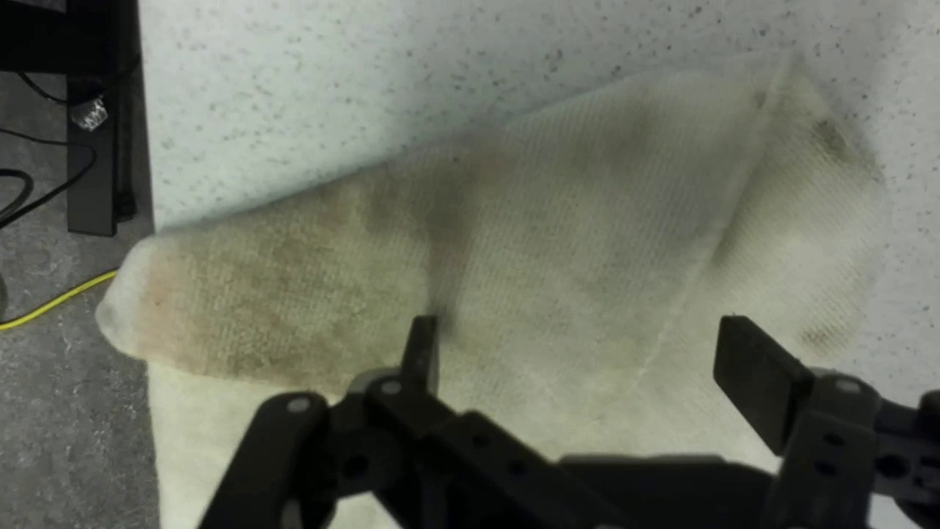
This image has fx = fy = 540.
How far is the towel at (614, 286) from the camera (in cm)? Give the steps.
True size ≈ 24.6 cm
Edges: (149, 362), (881, 243)
Size in the image = √((881 − 149)² + (362 − 243)²) = 742 px
Depth = focal length × true size / size in the image = 540 × 24.6 / 742 = 17.9 cm
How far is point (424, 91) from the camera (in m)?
0.158
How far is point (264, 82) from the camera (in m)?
0.149
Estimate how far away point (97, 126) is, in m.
0.870
